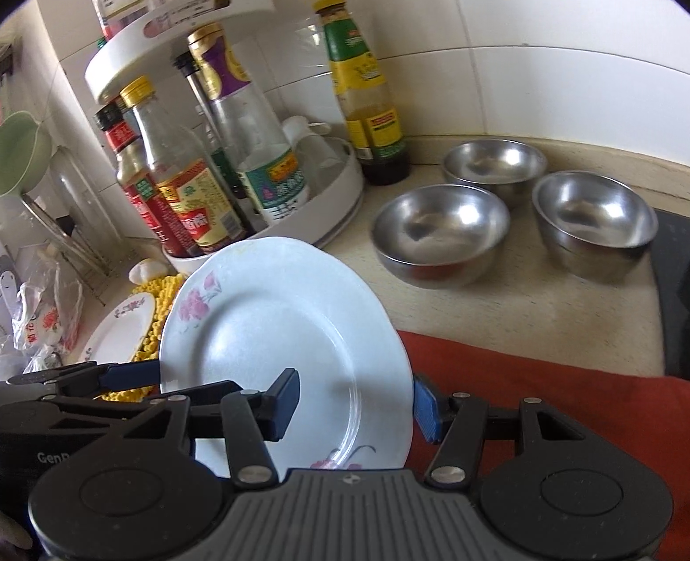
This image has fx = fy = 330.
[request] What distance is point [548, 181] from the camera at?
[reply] approximately 24.0 cm
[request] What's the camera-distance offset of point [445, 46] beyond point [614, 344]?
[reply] approximately 14.2 cm
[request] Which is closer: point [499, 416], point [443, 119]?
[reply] point [499, 416]
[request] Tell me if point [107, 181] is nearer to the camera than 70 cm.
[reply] yes
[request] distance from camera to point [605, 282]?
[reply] approximately 21.4 cm
